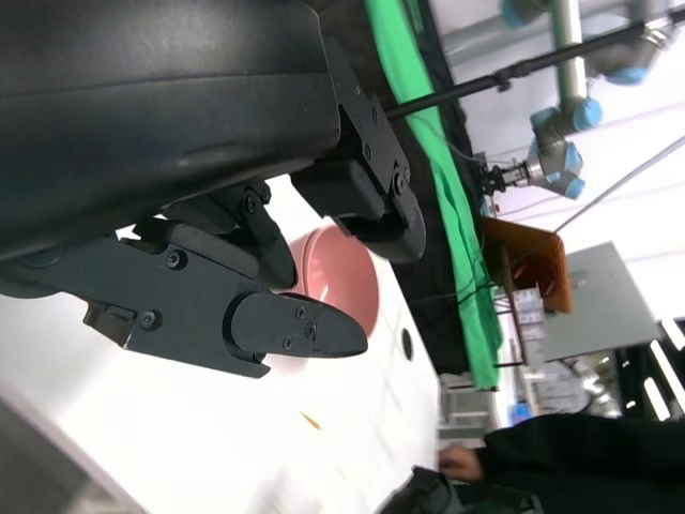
- What's the camera depth reading for the person at 557,471 (inches)? Just the number.
= 28.8
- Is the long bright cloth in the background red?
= Green
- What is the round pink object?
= Bowl
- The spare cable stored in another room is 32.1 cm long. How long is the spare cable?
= The spare cable is 32.1 cm long.
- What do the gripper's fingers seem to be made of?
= Black metal or plastic
- Pixel 240,215 is how far from the camera (inches)? Just the number.
= 5.3
